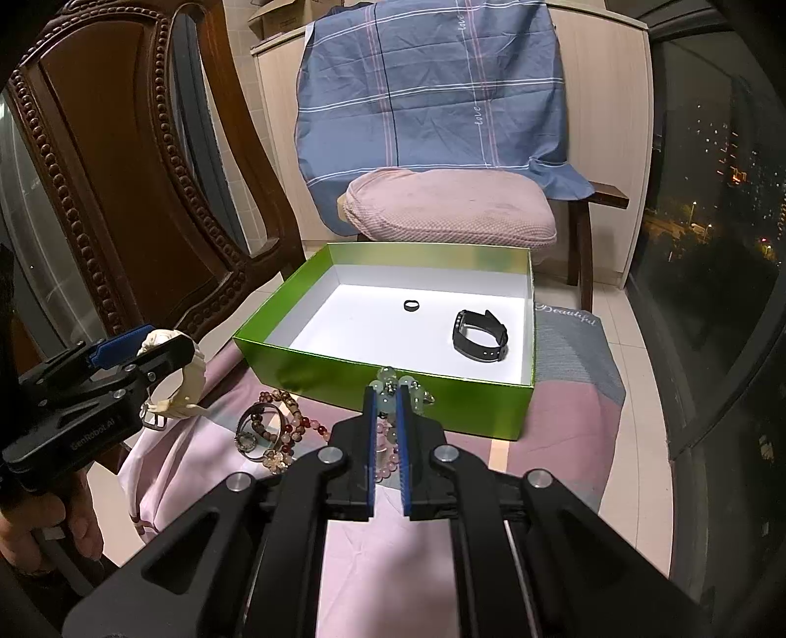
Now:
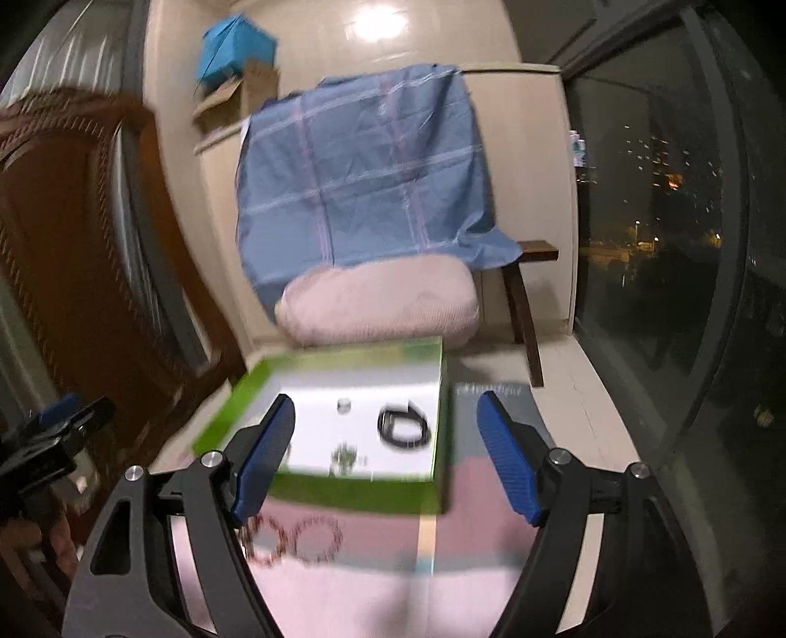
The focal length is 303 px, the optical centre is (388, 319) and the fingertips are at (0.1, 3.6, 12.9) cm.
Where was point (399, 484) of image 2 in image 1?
[497, 388]
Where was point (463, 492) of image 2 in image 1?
[540, 418]
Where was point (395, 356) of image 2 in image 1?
[475, 259]
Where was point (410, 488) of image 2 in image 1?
[495, 398]
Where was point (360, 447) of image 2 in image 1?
[428, 351]
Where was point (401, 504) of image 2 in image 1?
[475, 419]
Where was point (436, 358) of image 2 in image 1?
[522, 267]
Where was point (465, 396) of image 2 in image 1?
[545, 315]
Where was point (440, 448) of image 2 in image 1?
[535, 358]
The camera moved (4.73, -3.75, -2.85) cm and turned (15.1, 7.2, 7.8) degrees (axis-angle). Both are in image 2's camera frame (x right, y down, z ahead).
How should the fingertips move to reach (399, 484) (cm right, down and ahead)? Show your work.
Same point in image 1: (497, 388)
Lens distortion: noticeable, but triangulation still works here
Without the rotation = (497, 388) rotated by (-15.1, -7.2, -7.8) degrees = (478, 460)
Shift in x = 478 - 399 = 79 px
Pixels from centre = 478 - 388 = 90 px
Depth = (focal length * move right - pixels from centre * move ahead) / shift = (303 * 4.73 - 90 * (-2.85)) / 79 = (1433.19 - (-256.5)) / 79 = 1689.69 / 79 = 21.4 cm
Right of the camera: about 0.9 cm
Down from the camera: about 13.1 cm
From the fingertips = (right, down, depth) - fingertips = (0.9, 13.1, 21.4) - (0.1, 3.6, 12.9) = (0.8, 9.5, 8.5) cm
Is that point where the fingertips would close? no
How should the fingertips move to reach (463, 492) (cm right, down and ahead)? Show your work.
Same point in image 1: (540, 418)
Lens distortion: too large to triangulate
Depth: about 24.7 cm
Right of the camera: about 7.0 cm
Down from the camera: about 16.4 cm
From the fingertips = (right, down, depth) - fingertips = (7.0, 16.4, 24.7) - (0.1, 3.6, 12.9) = (6.9, 12.8, 11.8) cm
Is that point where the fingertips would close? no
